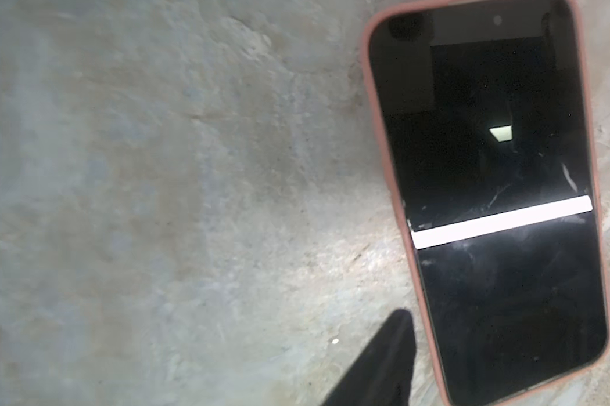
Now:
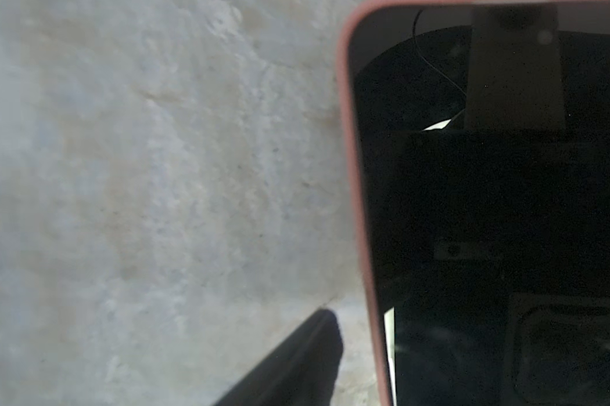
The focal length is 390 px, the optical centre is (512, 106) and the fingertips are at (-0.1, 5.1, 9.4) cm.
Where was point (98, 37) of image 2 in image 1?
[145, 77]
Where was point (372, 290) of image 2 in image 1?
[406, 234]
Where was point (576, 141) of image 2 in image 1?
[525, 88]
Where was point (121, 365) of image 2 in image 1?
[182, 361]
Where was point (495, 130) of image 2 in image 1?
[475, 87]
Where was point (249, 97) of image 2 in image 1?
[282, 102]
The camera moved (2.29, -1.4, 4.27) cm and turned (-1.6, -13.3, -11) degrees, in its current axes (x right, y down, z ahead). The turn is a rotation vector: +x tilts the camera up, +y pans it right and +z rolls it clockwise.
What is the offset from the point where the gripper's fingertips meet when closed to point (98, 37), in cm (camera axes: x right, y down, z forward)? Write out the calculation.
Match in image 1: (145, 77)
Lens distortion: small
Without the rotation = (145, 77) rotated by (1.6, 13.3, 11) degrees = (296, 20)
Parallax in x = 296 - 98 = 198 px
Pixels from centre = 296 - 512 = -216 px
Depth = (focal length × move right - pixels from centre × move ahead) / parallax = (390 × 2.29 - (-216) × 4.27) / 198 = (893.1 - (-922.32)) / 198 = 1815.42 / 198 = 9.2 cm
Right of the camera = (x - centre x) × depth / focal length = (98 - 512) × 9.2 / 390 = -9.8 cm
Down from the camera = (y - centre y) × depth / focal length = (37 - 106) × 9.2 / 390 = -1.6 cm
From the fingertips = (right, down, depth) - fingertips = (-9.8, -1.6, 9.2) - (-0.1, 5.1, 9.4) = (-9.7, -6.7, -0.2) cm
Is that point where the fingertips would close? no
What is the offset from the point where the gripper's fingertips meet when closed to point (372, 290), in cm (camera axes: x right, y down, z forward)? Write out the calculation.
Match in image 1: (406, 234)
Lens distortion: small
Without the rotation = (406, 234) rotated by (1.6, 13.3, 11) degrees = (479, 204)
Parallax in x = 479 - 372 = 107 px
Pixels from centre = 479 - 512 = -33 px
Depth = (focal length × move right - pixels from centre × move ahead) / parallax = (390 × 2.29 - (-33) × 4.27) / 107 = (893.1 - (-140.91)) / 107 = 1034.01 / 107 = 9.7 cm
Right of the camera ≈ -3.5 cm
Down from the camera ≈ 4.3 cm
From the fingertips = (right, down, depth) - fingertips = (-3.5, 4.3, 9.7) - (-0.1, 5.1, 9.4) = (-3.4, -0.8, 0.3) cm
Is that point where the fingertips would close? maybe
